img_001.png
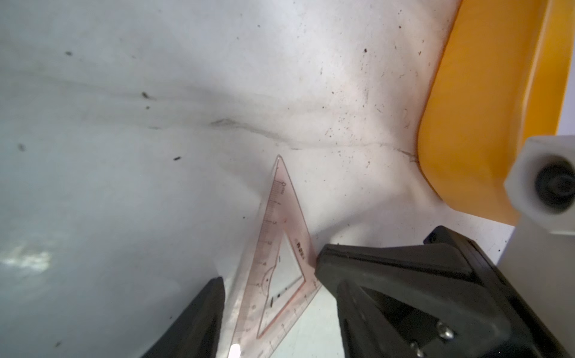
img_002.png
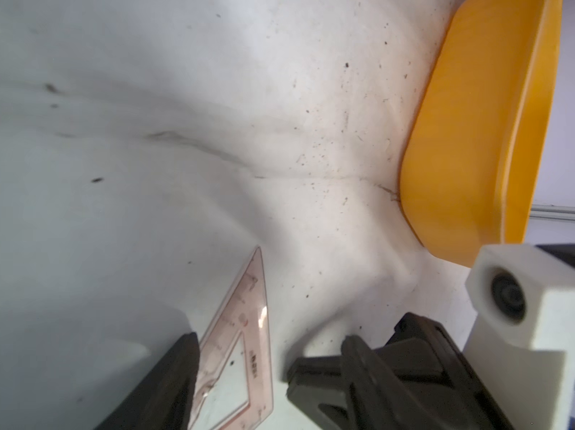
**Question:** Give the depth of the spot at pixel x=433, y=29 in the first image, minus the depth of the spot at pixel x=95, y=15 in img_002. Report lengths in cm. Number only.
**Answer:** 11.5

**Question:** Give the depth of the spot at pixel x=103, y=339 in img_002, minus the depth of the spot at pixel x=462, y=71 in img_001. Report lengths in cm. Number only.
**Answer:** -9.2

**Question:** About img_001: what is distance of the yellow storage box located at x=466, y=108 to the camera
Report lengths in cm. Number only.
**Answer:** 15.4

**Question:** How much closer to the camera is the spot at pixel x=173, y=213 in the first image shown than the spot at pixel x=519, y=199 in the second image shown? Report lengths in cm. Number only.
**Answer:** 18.6

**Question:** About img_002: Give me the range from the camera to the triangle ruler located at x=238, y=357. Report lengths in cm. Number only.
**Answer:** 10.6

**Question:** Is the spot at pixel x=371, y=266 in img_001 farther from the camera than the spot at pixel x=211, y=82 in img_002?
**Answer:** yes

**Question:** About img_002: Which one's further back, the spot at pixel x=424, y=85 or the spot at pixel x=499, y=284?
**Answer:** spot at pixel x=424, y=85

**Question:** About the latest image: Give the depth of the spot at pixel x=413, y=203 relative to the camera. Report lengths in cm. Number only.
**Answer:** 18.8

